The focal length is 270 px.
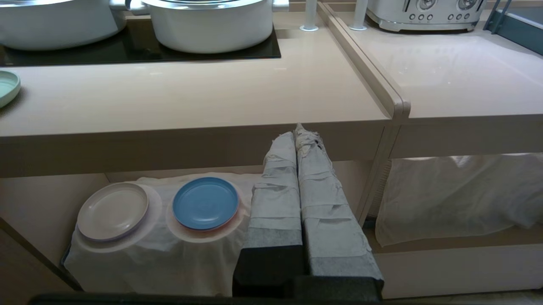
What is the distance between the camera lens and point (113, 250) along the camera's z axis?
73.0cm

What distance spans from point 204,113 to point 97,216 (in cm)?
56.7

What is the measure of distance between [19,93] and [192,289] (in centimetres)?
62.1

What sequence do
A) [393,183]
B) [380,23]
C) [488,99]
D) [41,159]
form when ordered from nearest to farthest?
1. [41,159]
2. [488,99]
3. [393,183]
4. [380,23]

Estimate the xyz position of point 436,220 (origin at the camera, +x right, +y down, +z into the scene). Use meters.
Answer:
(0.510, 0.204, 0.839)

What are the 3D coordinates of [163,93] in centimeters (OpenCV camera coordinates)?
(-21.1, -11.9, 52.7)

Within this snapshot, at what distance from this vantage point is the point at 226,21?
0.61 m

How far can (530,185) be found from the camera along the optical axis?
785 millimetres

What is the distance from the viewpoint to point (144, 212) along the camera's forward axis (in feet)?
2.61

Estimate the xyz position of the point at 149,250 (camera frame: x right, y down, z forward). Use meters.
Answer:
(-0.335, 0.262, 0.743)

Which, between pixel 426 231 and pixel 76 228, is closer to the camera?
pixel 76 228

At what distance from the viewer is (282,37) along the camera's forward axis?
2.498 ft

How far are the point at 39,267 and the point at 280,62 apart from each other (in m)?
0.80

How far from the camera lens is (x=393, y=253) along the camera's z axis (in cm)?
80.8

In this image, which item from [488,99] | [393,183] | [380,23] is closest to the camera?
[488,99]

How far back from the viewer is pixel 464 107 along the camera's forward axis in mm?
489

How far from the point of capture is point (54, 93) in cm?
53.2

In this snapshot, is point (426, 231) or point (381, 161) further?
point (426, 231)

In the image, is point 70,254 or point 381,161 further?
point 70,254

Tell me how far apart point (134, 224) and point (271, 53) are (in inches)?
23.72

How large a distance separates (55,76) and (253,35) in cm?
44.9

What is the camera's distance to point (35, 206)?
0.68 m

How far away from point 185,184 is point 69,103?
41.4 cm
